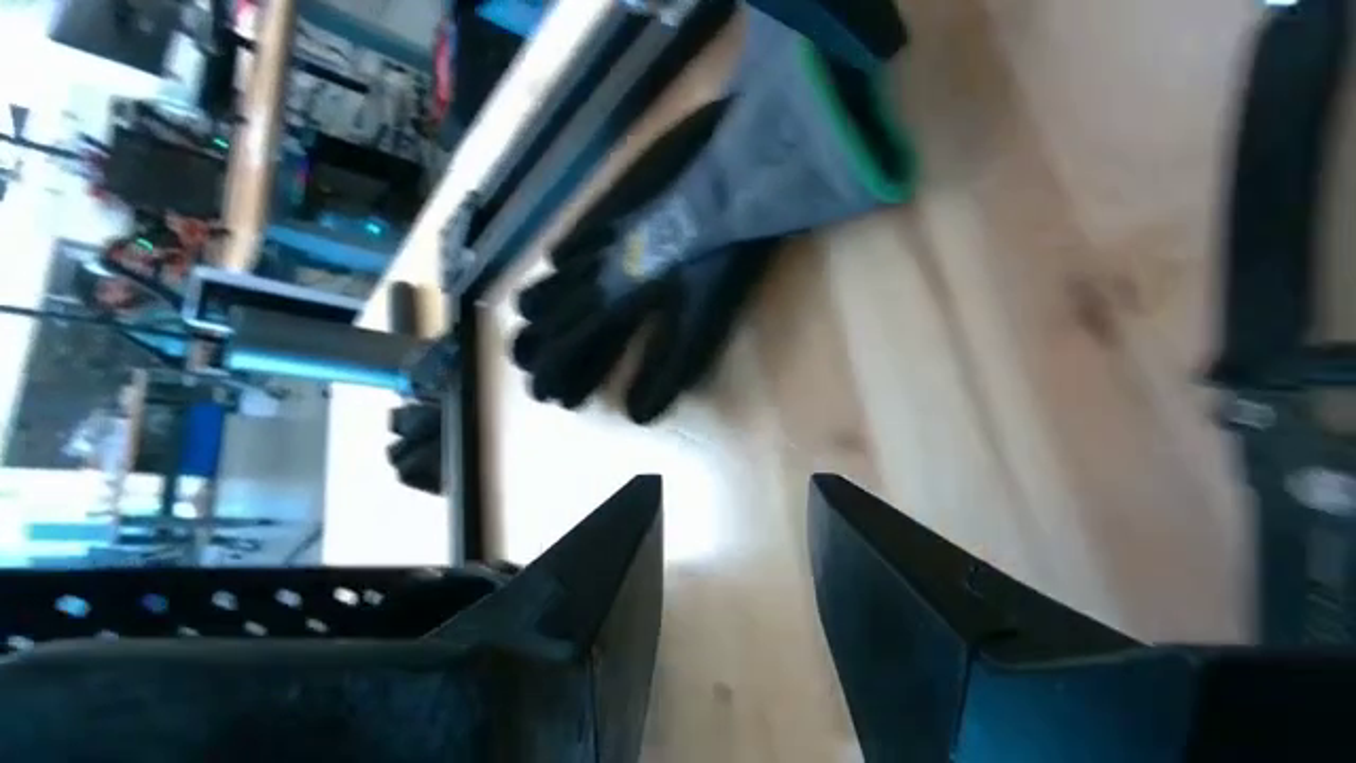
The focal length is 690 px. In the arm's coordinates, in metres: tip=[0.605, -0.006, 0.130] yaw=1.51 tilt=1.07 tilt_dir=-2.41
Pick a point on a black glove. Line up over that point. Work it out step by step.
Black glove: at (679, 234)
Going straight down, the gripper lands at: (1097, 546)
Gap right in the picture ≈ -0.131 m
Gap up in the picture ≈ 0.141 m
Picture right, in the arm's axes = (cos(yaw), sin(yaw)) = (cos(1.51), sin(1.51)) = (0.061, 0.998)
Picture up, in the arm's axes = (-sin(yaw), cos(yaw)) = (-0.998, 0.061)
Move = gap right × picture right + gap up × picture up = -0.131 × (0.061, 0.998) + 0.141 × (-0.998, 0.061) = (-0.149, -0.122) m
Goal = tip + move = (0.605, -0.006) + (-0.149, -0.122) = (0.456, -0.128) m
Length of the move = √((-0.149)² + (-0.122)²) = 0.193 m
Lined up before the move (within 0.02 m)? 0.193 ≥ 0.02, so no
